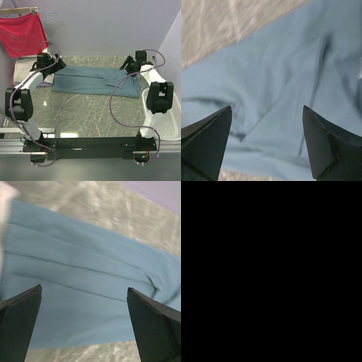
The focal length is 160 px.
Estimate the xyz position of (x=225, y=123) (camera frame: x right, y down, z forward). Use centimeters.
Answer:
(-3.7, 2.6, 12.7)

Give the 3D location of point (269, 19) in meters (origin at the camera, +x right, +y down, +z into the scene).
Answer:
(-0.003, -0.104, 0.234)

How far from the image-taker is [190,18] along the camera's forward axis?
0.32 m

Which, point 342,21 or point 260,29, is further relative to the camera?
point 260,29

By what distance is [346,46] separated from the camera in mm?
195

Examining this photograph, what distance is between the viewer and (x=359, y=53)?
0.19m

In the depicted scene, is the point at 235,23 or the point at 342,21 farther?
the point at 235,23

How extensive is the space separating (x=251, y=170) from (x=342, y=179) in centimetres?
32.5

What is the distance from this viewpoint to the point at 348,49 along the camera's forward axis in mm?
194

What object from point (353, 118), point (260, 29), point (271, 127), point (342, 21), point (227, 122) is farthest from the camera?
point (271, 127)

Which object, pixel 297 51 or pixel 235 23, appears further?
pixel 235 23

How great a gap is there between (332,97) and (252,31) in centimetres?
15.8

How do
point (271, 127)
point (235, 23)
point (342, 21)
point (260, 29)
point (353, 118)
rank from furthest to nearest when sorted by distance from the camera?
point (271, 127)
point (235, 23)
point (260, 29)
point (353, 118)
point (342, 21)

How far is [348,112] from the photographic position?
0.21 metres

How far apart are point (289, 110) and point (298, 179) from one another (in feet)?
0.45

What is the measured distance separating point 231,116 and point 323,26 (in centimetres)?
15.6

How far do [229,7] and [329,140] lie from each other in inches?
10.48

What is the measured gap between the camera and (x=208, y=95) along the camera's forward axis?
1.164ft

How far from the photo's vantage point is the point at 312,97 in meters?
0.23

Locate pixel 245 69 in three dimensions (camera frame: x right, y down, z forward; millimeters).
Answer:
(-45, -37, 282)

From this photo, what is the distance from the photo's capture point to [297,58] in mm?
230

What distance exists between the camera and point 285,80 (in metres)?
0.25

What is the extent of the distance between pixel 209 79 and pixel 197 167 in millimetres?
278
